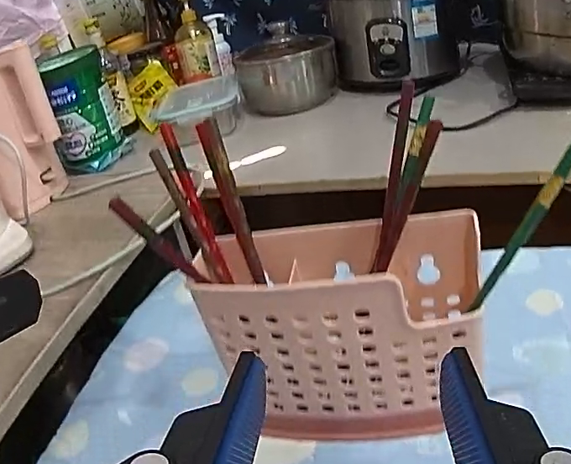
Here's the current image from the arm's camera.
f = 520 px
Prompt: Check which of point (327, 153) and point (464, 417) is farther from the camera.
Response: point (327, 153)

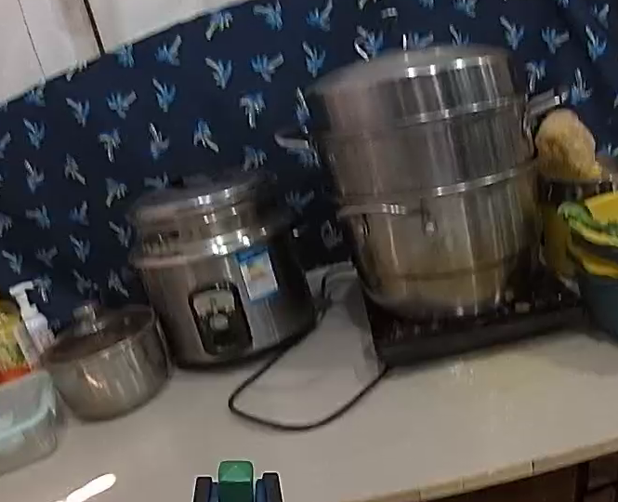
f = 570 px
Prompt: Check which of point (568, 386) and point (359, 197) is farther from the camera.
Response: point (359, 197)

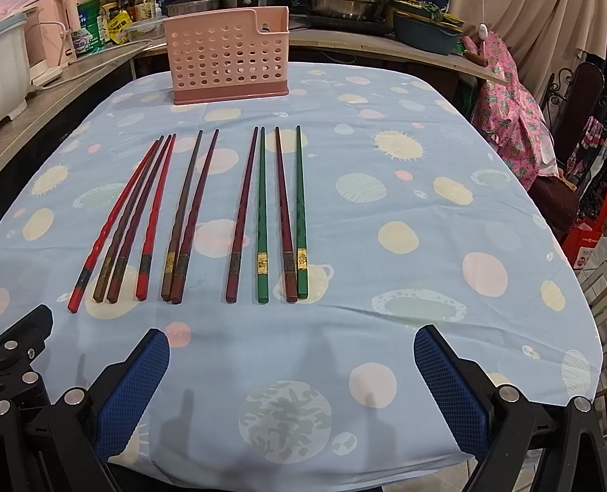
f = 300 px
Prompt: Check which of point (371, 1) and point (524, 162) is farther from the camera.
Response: point (524, 162)

